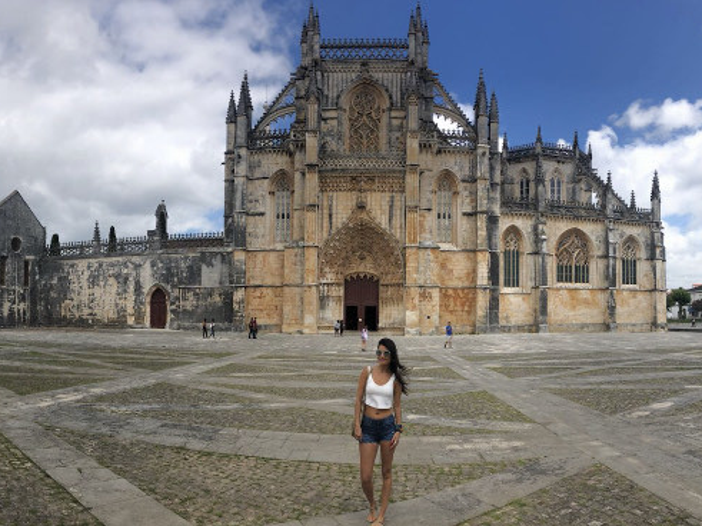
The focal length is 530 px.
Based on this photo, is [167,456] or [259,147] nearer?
[167,456]

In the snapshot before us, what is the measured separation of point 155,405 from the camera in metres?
10.1

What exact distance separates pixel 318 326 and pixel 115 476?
2979cm

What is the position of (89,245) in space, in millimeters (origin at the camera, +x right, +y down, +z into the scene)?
(-21349, -1477, 40766)

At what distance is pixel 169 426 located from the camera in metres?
8.36

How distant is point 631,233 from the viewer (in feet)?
150

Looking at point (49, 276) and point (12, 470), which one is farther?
point (49, 276)

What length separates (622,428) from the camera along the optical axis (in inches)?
368

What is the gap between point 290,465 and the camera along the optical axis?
6669 millimetres

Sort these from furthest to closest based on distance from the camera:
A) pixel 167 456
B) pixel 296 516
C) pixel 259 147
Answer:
pixel 259 147, pixel 167 456, pixel 296 516

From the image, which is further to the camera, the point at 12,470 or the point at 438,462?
the point at 438,462

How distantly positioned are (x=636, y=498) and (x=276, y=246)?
3138 centimetres

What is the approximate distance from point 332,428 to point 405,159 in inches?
1150

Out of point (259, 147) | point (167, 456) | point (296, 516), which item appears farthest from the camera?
point (259, 147)

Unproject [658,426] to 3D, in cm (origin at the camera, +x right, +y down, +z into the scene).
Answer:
(503, 272, 955)

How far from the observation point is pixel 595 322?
143ft

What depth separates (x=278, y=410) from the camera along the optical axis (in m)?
9.87

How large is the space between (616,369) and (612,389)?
4771mm

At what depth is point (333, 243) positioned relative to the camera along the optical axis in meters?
35.9

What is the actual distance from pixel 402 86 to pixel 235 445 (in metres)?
35.4

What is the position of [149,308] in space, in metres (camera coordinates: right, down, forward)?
(-15.40, 3.43, 38.70)

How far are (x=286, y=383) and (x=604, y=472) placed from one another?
8046 mm

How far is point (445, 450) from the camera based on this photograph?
765cm
